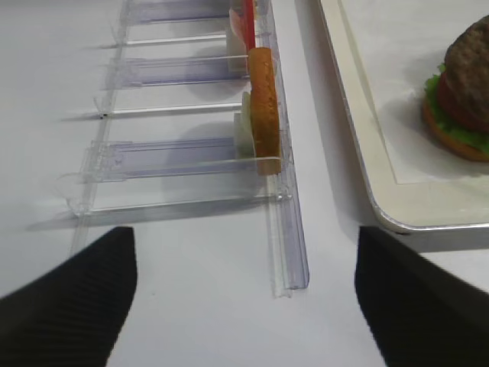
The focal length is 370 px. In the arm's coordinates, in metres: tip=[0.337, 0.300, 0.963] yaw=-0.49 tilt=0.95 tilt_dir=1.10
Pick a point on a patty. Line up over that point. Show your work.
Patty: pixel (467, 56)
Going straight down, the gripper lands at: (251, 344)
Gap right in the image ~ 0.193 m
Gap up in the image ~ 0.218 m
Image right, in the arm's axes = (cos(yaw), sin(yaw)) = (cos(-0.49), sin(-0.49)) = (0.882, -0.471)
Image up, in the arm's axes = (-sin(yaw), cos(yaw)) = (0.471, 0.882)
Move = gap right * image right + gap up * image up = 0.193 * (0.882, -0.471) + 0.218 * (0.471, 0.882) = (0.273, 0.101) m
Goal = tip + move = (0.337, 0.300) + (0.273, 0.101) = (0.610, 0.401) m
Distance to move = sqrt(0.273**2 + 0.101**2) = 0.291 m
Already lined up (within 0.02 m)? 0.291 >= 0.02, so no
